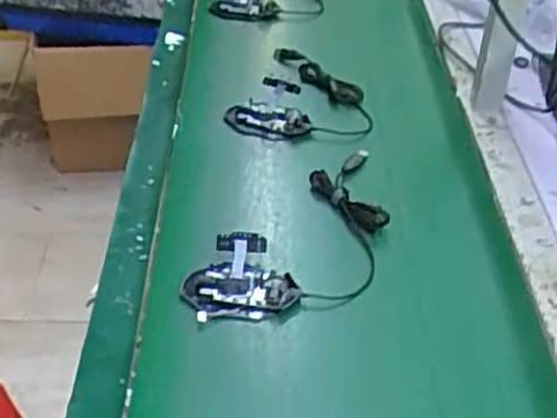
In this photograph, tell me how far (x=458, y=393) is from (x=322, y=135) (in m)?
0.395

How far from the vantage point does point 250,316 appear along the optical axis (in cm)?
72.3

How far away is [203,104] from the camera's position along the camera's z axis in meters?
0.983

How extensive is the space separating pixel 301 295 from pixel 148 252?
0.175 m

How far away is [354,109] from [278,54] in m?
0.157

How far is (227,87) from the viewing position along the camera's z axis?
1.012 metres

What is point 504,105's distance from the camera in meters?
0.978

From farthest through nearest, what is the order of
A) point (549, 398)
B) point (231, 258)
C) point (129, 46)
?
point (129, 46) → point (231, 258) → point (549, 398)

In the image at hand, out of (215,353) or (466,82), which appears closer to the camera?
(215,353)

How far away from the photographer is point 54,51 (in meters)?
1.683

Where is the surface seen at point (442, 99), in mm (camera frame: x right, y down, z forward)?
(235, -157, 1065)

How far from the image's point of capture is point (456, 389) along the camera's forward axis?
65.5 centimetres

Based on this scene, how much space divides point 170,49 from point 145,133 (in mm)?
205

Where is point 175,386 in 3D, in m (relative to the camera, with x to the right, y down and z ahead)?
(-0.094, 0.162, 0.671)

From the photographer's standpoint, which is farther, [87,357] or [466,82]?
[466,82]

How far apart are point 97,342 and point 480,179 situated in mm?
490

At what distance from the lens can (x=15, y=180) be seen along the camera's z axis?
1906mm

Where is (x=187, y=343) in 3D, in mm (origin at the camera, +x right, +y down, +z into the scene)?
(-88, 129, 707)

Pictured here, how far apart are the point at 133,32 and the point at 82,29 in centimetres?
11.0

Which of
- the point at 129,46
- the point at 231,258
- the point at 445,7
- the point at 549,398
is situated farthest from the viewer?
the point at 129,46

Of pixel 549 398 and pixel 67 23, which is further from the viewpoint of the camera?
pixel 67 23

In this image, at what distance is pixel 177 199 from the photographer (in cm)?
90.6

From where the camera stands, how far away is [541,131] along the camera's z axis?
953 mm
